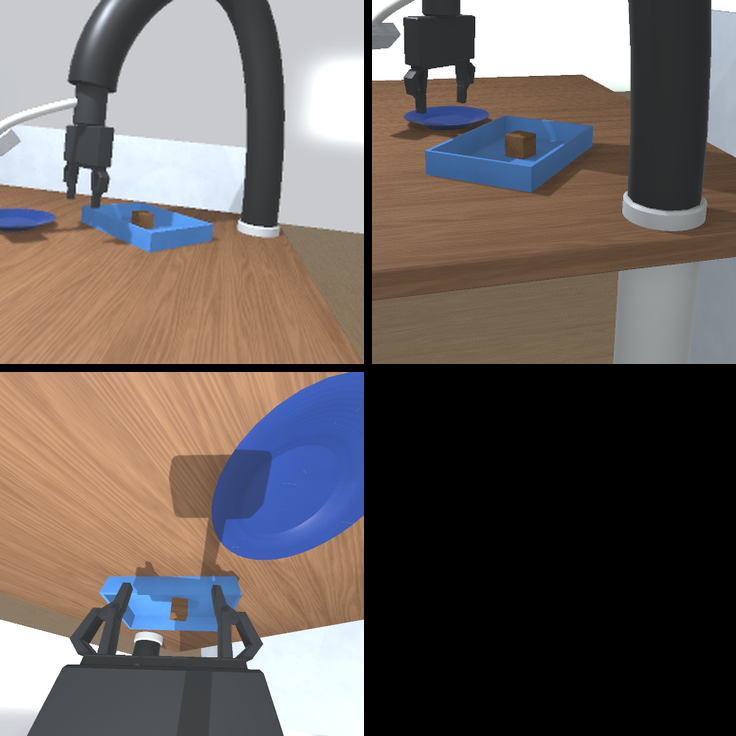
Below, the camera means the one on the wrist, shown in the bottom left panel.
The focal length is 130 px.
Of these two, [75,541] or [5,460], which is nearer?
[5,460]

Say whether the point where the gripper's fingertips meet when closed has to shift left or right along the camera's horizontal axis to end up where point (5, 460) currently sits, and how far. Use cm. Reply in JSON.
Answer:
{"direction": "left", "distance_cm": 15.2}

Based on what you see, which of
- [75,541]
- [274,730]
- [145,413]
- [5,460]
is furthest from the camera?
[75,541]

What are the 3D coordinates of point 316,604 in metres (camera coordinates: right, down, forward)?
(0.265, 0.101, 0.260)

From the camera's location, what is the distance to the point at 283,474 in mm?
116

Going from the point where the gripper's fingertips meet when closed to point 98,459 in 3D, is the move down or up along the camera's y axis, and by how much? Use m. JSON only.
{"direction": "up", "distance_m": 0.121}

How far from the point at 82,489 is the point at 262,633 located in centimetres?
49.7

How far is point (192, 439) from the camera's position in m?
0.11

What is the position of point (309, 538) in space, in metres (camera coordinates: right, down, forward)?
(0.143, -0.017, 0.148)

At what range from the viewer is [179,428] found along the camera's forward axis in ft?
0.34

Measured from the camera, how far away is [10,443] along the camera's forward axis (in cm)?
11.4

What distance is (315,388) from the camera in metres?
0.08

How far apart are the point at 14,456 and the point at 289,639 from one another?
2.563ft

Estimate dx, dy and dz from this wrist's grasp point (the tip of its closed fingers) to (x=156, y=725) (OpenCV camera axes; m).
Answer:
(-0.002, 0.052, -0.075)

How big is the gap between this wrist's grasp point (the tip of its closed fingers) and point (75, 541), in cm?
15.1

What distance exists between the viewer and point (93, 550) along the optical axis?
0.19m

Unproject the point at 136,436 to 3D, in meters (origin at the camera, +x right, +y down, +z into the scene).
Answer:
(-0.037, -0.095, 0.107)

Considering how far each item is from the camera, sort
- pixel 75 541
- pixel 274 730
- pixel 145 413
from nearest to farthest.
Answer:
pixel 274 730, pixel 145 413, pixel 75 541

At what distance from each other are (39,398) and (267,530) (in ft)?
0.74

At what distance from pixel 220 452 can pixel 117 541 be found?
154 millimetres

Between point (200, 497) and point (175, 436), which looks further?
point (200, 497)

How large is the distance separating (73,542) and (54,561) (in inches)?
2.56

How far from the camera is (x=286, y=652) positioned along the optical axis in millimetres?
477

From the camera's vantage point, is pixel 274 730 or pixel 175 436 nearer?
pixel 274 730

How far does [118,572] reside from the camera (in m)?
0.22

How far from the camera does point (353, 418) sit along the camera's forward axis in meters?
0.09

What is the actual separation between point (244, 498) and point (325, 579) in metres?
0.21
